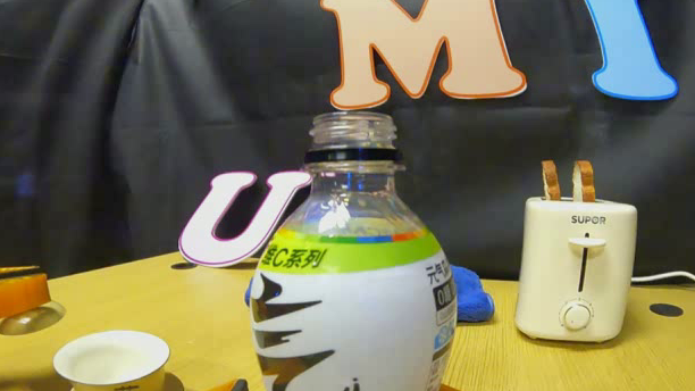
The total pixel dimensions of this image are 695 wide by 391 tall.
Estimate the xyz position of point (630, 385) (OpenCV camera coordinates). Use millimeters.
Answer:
(258, 183, 207)

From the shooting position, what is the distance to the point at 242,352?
1.093 ft

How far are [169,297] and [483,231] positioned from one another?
563 mm

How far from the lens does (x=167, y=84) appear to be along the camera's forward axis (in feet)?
3.37

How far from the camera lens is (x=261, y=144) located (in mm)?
856

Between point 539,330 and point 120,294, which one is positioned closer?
point 539,330

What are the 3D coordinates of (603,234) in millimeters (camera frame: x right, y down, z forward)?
(261, 38, 303)

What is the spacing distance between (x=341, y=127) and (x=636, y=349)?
1.364 ft

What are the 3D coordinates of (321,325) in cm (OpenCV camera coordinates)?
(-0.6, 3.7, 8.5)

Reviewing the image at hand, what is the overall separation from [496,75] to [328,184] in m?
0.62

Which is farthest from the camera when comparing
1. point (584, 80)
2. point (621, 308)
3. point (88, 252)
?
point (88, 252)

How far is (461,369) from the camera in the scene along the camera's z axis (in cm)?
29.6

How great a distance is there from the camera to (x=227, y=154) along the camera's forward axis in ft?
2.99

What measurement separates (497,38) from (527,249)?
18.69 inches

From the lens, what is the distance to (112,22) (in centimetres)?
98.7

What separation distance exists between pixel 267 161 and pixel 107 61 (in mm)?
806

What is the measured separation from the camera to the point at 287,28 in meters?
0.82

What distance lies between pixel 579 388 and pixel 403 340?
279 mm

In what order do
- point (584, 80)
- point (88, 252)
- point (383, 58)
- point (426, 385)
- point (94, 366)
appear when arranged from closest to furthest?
1. point (426, 385)
2. point (94, 366)
3. point (584, 80)
4. point (383, 58)
5. point (88, 252)

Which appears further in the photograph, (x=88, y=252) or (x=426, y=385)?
(x=88, y=252)

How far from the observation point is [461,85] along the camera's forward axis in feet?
2.08

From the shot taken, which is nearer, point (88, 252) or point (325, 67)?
point (325, 67)

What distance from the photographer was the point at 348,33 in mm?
734
